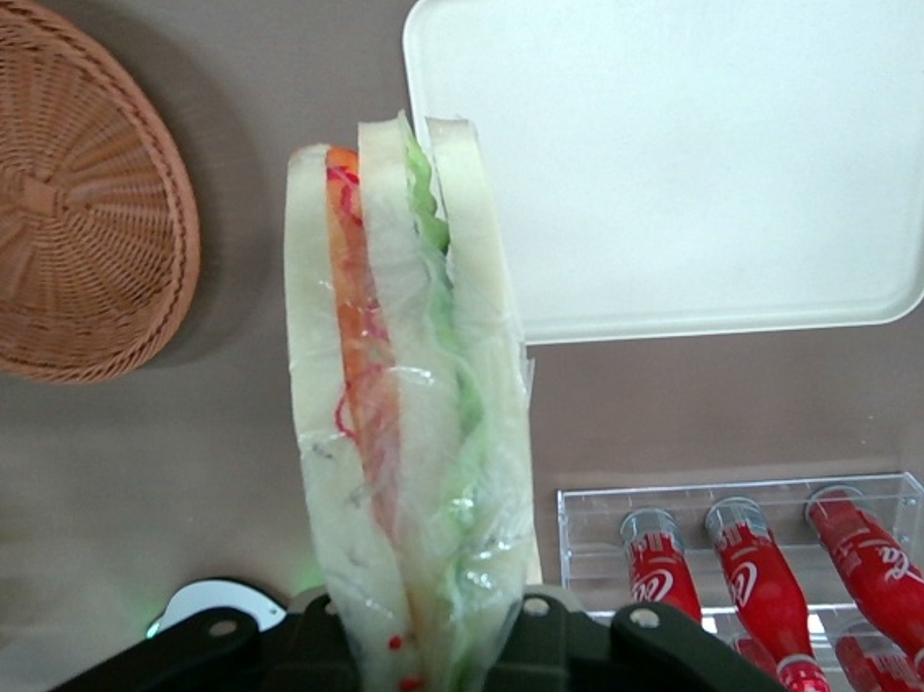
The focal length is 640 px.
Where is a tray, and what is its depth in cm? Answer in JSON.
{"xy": [701, 146], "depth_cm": 46.4}
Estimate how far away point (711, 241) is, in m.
0.492
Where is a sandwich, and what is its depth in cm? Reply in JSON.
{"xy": [402, 440], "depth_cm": 10.4}
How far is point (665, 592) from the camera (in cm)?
50.6
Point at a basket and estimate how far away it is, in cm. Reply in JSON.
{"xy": [59, 213], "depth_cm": 50.8}
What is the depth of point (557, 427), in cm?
57.0
